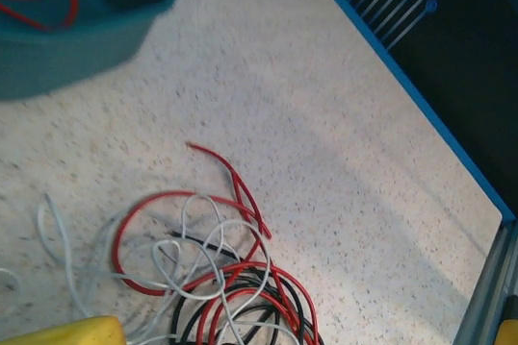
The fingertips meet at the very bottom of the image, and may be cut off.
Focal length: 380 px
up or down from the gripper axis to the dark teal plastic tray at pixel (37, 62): up
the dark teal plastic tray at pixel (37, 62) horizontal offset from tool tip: left: 14 centimeters
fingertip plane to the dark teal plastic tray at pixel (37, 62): 13 centimeters
